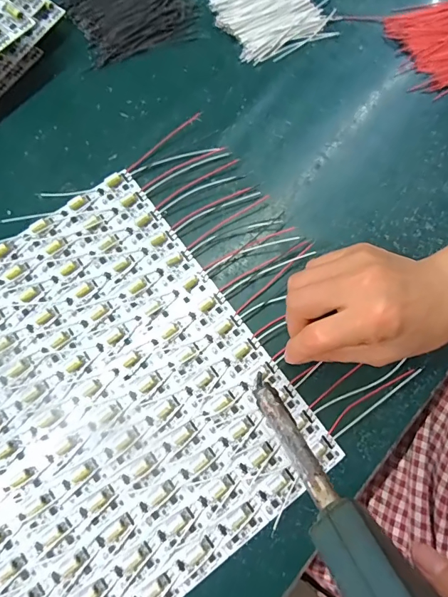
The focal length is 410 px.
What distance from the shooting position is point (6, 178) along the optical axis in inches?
14.05

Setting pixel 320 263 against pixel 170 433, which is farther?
pixel 170 433

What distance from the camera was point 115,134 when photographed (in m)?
0.36

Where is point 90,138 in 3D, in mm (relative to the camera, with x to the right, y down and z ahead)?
(-115, -140, 366)

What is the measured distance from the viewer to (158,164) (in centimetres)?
35.7

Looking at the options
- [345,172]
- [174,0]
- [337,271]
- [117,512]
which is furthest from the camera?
[174,0]

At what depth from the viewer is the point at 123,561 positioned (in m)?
0.28

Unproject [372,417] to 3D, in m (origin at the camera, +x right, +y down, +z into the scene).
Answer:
(0.110, 0.087, 0.295)

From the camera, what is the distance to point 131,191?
351 millimetres

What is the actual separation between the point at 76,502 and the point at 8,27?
365mm

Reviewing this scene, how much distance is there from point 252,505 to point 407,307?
174mm

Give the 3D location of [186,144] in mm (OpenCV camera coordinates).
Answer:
(-32, -134, 358)

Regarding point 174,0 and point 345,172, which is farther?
point 174,0

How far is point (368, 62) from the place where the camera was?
1.206 ft

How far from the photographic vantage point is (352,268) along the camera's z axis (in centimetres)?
24.9

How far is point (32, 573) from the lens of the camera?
288 millimetres

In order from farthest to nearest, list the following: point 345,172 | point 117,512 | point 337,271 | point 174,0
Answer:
point 174,0, point 345,172, point 117,512, point 337,271

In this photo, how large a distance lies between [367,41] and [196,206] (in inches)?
9.16

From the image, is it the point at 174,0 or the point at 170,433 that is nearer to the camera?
the point at 170,433

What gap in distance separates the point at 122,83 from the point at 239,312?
9.31 inches

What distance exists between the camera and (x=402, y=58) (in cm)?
36.3

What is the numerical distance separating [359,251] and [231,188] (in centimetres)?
13.5

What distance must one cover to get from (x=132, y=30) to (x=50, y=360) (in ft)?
1.00
